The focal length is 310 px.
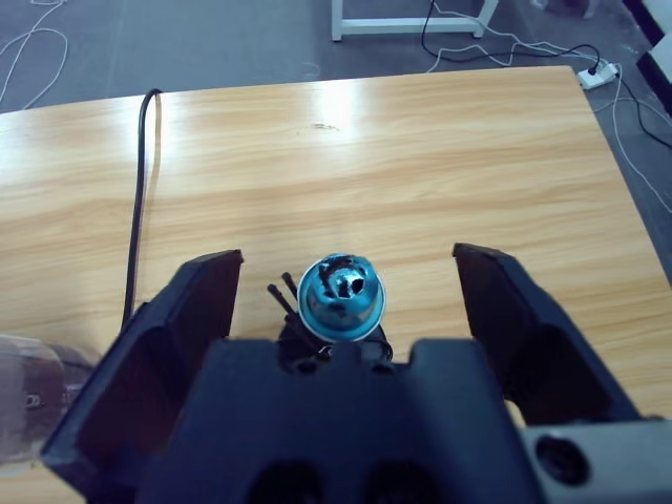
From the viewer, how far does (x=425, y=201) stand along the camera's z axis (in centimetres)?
37.4

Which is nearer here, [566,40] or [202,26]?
[202,26]

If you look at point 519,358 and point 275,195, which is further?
point 275,195

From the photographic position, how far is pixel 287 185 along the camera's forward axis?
37.2 centimetres

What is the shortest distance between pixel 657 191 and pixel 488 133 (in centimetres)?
149.1

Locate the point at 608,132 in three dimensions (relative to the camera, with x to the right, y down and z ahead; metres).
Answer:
(1.209, -0.612, 1.402)

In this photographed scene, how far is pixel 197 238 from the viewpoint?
34.6 centimetres

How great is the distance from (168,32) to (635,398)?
2.03m

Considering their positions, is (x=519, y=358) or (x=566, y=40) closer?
(x=519, y=358)

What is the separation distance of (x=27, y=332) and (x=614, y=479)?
448 mm

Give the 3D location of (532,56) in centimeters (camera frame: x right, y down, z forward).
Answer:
(93.2, -104.1, 152.1)

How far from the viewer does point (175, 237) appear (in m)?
0.35

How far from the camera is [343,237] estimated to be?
0.35m

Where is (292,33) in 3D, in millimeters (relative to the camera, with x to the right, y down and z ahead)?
(-250, -1117, 1483)

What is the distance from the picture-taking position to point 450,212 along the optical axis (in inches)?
14.60

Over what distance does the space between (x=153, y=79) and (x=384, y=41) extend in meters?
1.07

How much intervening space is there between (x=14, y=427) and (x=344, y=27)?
176.2 centimetres

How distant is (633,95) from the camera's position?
148.9 centimetres

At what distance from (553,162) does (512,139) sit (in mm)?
59

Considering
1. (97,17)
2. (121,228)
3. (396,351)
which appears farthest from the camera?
(97,17)

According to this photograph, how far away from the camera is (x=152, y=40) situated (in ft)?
4.70

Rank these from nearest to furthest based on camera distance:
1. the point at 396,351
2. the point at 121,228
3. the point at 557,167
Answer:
the point at 396,351
the point at 121,228
the point at 557,167

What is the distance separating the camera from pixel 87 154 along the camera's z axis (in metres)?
0.37
